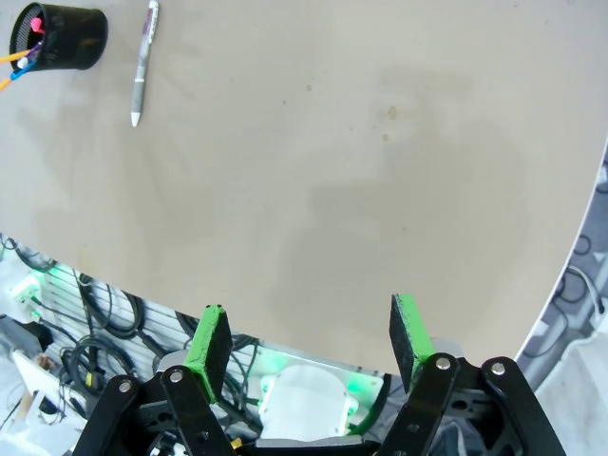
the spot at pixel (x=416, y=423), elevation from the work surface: 25.8 cm
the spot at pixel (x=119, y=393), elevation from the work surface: 26.8 cm
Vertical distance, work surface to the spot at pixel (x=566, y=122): 0.0 cm
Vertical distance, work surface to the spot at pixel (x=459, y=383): 24.0 cm
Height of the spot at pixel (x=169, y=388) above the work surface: 26.0 cm
